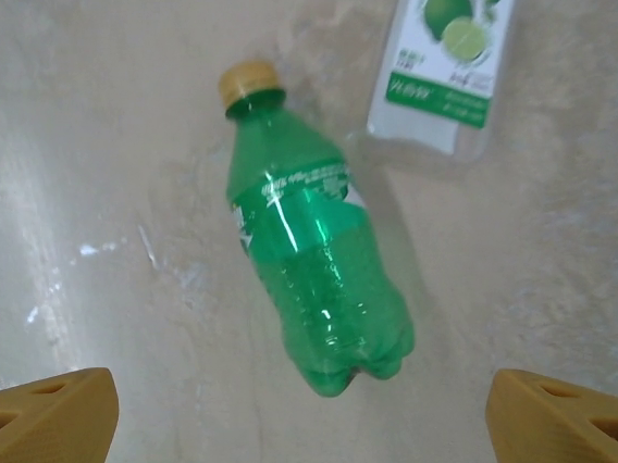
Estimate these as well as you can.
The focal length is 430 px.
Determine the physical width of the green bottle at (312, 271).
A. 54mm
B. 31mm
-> A. 54mm
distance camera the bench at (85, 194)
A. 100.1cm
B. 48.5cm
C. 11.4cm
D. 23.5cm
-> D. 23.5cm
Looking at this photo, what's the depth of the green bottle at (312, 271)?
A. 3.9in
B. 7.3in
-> B. 7.3in
